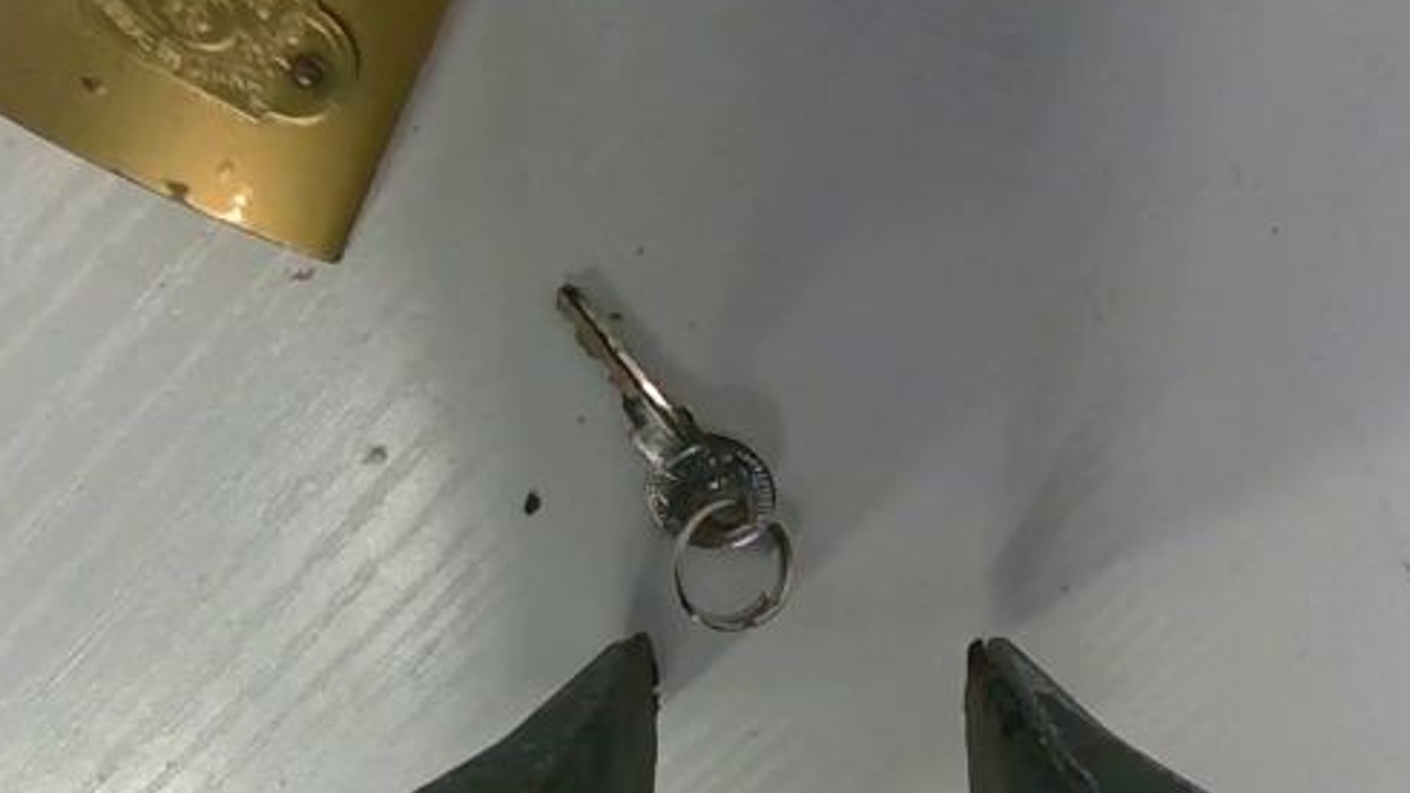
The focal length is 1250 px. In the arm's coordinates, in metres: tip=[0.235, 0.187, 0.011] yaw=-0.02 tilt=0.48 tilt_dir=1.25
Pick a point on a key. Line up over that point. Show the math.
Key: at (636, 412)
Where the gripper would land: (801, 639)
Gap right in the image ≈ -0.019 m
Gap up in the image ≈ 0.031 m
Image right, in the arm's axes = (cos(yaw), sin(yaw)) = (cos(-0.02), sin(-0.02)) = (1.000, -0.020)
Image up, in the arm's axes = (-sin(yaw), cos(yaw)) = (0.020, 1.000)
Move = gap right * image right + gap up * image up = -0.019 * (1.000, -0.020) + 0.031 * (0.020, 1.000) = (-0.018, 0.031) m
New position = tip + move = (0.235, 0.187) + (-0.018, 0.031) = (0.217, 0.218) m
Distance to move = sqrt((-0.018)^2 + 0.031^2) = 0.036 m
Already lined up (within 0.02 m)? 0.036 >= 0.02, so no
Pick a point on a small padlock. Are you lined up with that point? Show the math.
Small padlock: at (199, 30)
Where the gripper would land: (801, 639)
Gap right in the image ≈ -0.053 m
Gap up in the image ≈ 0.071 m
Image right, in the arm's axes = (cos(yaw), sin(yaw)) = (cos(-0.02), sin(-0.02)) = (1.000, -0.020)
Image up, in the arm's axes = (-sin(yaw), cos(yaw)) = (0.020, 1.000)
Move = gap right * image right + gap up * image up = -0.053 * (1.000, -0.020) + 0.071 * (0.020, 1.000) = (-0.052, 0.072) m
New position = tip + move = (0.235, 0.187) + (-0.052, 0.072) = (0.183, 0.259) m
Distance to move = sqrt((-0.052)^2 + 0.072^2) = 0.089 m
Lined up (within 0.02 m)? 0.089 >= 0.02, so no
